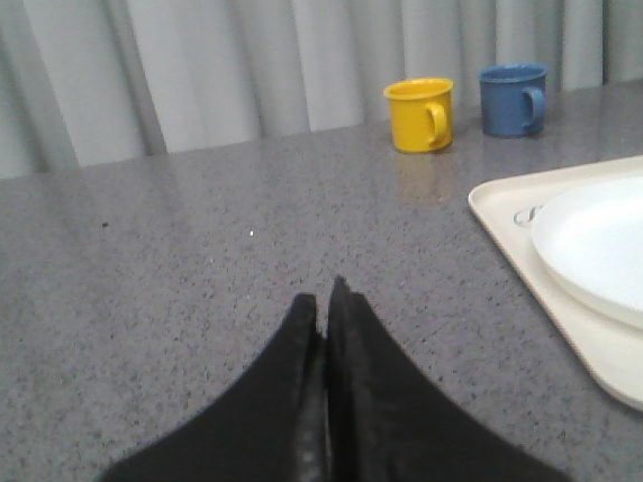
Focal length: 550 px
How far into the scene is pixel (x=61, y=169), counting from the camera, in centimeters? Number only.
77.3
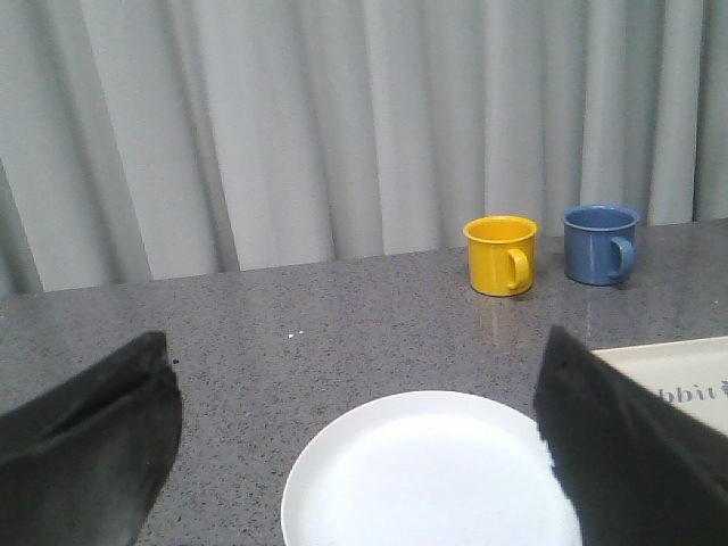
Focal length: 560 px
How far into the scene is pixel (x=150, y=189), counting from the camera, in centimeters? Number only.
70.5
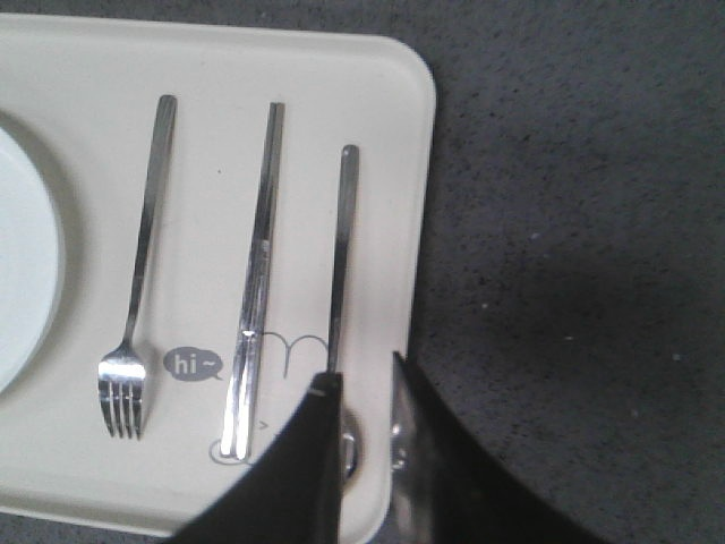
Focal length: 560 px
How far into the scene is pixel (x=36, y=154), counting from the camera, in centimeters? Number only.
31.4
